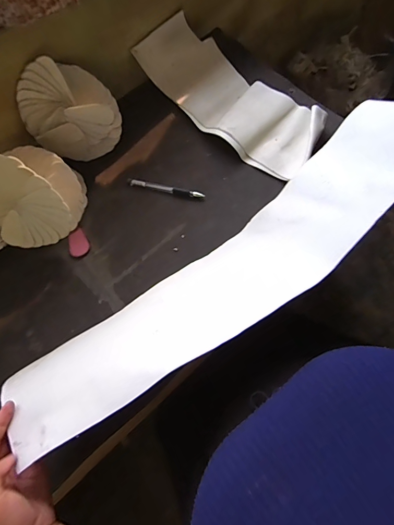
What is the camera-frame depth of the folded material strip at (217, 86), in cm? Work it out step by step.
Edges: (141, 40), (310, 157)
Real span parallel to the image plane ~ 35.0 cm
Span in pixels = sqrt((310 - 141)**2 + (157 - 40)**2) = 206 px
Focal length ~ 340 px
Depth = focal length * real span / span in pixels = 340 * 35.0 / 206 = 57.8 cm
